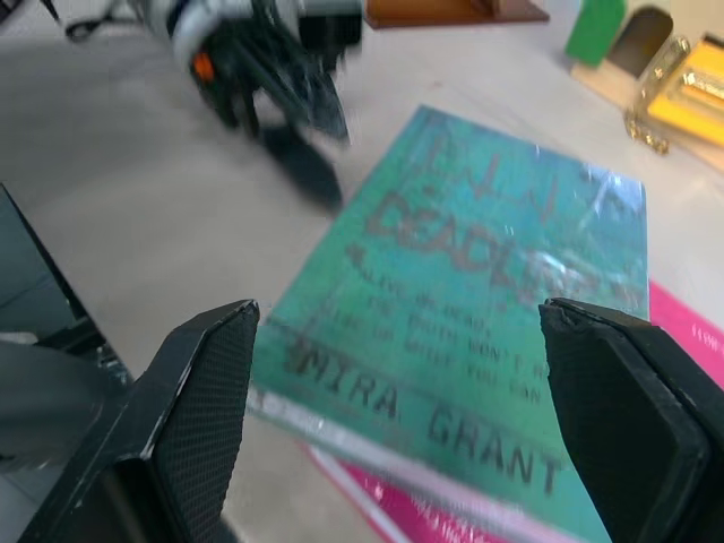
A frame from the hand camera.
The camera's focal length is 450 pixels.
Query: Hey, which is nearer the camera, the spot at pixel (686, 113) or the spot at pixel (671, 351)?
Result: The spot at pixel (671, 351).
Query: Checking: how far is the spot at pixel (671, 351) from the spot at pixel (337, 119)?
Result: 19.7 cm.
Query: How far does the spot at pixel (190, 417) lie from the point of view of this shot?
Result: 6.5 cm.
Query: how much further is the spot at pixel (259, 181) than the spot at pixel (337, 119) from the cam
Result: 5.2 cm.
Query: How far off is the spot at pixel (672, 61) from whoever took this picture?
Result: 41.7 cm.
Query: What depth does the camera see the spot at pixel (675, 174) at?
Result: 41.3 cm.
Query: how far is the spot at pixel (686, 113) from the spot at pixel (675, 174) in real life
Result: 7.3 cm.
